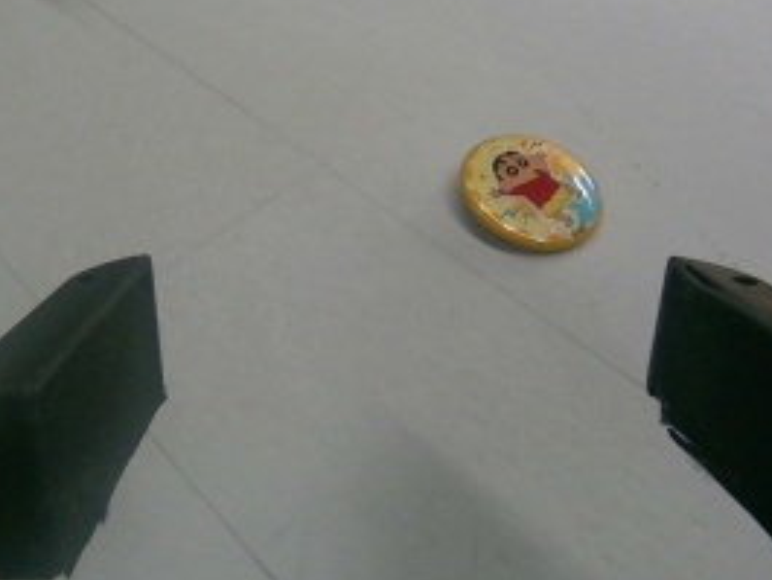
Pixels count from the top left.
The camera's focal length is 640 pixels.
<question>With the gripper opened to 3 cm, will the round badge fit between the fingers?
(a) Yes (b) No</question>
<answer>(b) No</answer>
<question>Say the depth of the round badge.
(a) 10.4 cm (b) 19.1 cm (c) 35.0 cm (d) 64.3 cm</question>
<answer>(b) 19.1 cm</answer>
